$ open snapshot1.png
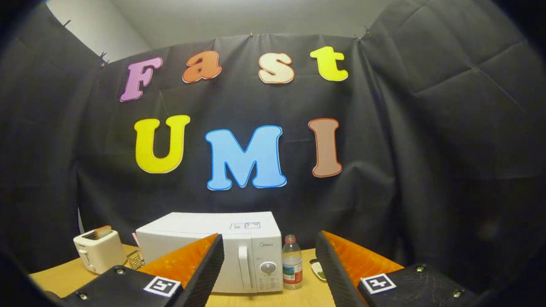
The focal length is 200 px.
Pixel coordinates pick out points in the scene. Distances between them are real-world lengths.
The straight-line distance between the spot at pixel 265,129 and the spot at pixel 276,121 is 6.6 centimetres.
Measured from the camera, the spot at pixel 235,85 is 91.2 centimetres away.
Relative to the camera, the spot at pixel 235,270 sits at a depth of 42.3 centimetres.
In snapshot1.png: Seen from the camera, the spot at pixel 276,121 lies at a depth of 88.6 centimetres.
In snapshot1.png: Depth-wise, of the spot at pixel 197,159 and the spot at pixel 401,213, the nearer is the spot at pixel 401,213.
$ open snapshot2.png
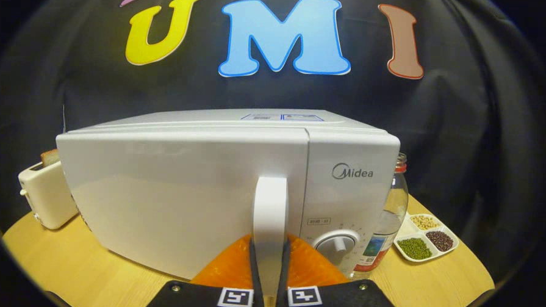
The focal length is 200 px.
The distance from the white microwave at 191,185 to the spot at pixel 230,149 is 4.7 centimetres.
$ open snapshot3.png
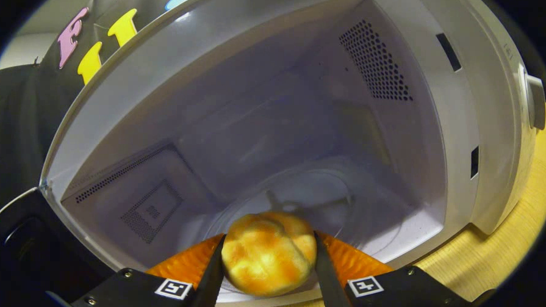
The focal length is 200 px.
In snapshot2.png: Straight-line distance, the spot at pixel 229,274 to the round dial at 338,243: 10.0 centimetres.
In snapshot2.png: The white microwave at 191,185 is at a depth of 14.1 centimetres.
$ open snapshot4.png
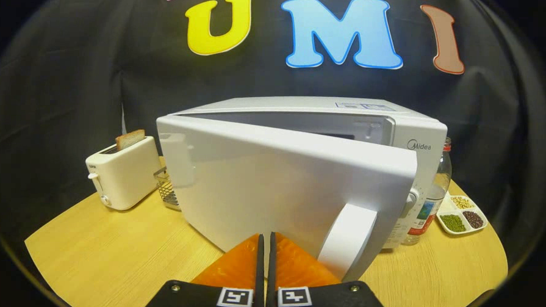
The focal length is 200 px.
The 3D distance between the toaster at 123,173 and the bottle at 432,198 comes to 63.2 centimetres.
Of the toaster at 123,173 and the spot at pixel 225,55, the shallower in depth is the toaster at 123,173.
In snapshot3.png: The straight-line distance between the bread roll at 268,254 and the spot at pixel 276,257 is 0.5 centimetres.
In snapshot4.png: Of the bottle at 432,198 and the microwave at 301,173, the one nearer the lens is the microwave.
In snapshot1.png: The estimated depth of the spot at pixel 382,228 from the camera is 74.2 centimetres.
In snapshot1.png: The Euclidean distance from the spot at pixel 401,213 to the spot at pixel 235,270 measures 68.3 centimetres.
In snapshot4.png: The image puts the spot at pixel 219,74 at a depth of 63.5 centimetres.
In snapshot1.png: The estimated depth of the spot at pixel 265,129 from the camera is 87.5 centimetres.
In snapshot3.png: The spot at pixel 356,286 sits 6.1 centimetres from the camera.
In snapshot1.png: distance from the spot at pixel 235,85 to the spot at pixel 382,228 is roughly 103.6 centimetres
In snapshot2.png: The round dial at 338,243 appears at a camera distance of 14.7 centimetres.
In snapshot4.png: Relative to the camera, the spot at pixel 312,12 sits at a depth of 45.6 centimetres.
